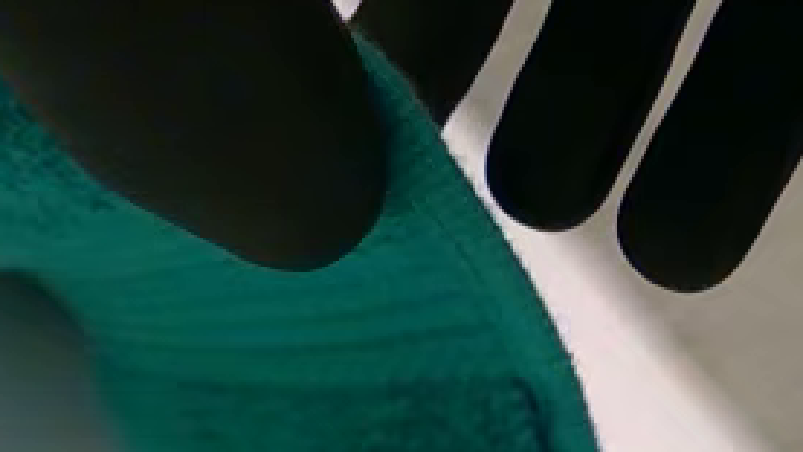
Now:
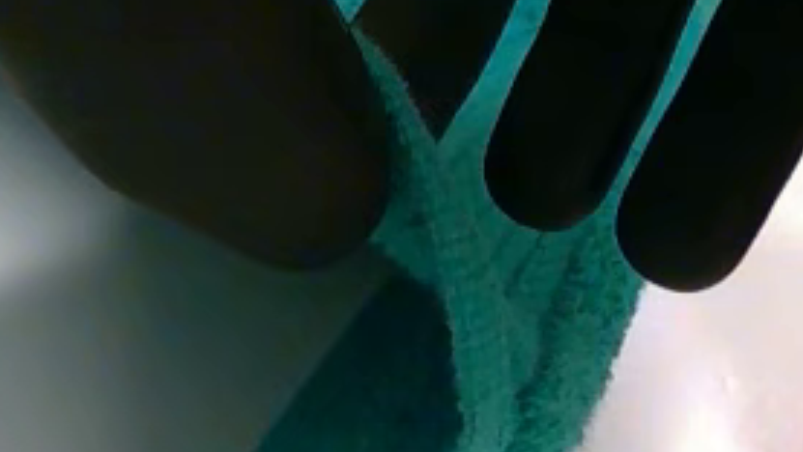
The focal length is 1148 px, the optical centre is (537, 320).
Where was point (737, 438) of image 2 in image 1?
out of view
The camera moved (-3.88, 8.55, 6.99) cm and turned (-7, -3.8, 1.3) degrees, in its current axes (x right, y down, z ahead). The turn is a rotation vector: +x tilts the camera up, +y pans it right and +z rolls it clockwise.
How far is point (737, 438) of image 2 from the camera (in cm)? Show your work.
In image 1: out of view, so can't triangulate
Depth ~ 27.0 cm
